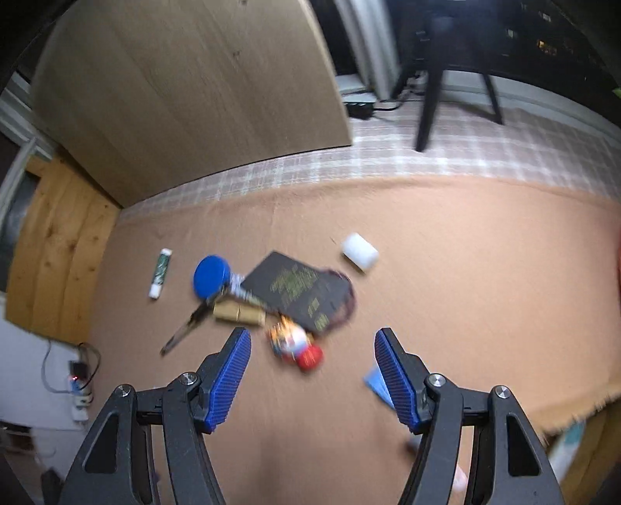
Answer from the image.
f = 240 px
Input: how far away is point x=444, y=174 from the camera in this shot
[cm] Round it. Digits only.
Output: 20
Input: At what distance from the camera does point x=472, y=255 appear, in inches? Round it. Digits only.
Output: 7
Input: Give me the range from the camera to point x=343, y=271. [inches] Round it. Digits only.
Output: 8
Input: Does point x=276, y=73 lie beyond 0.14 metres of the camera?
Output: Yes.
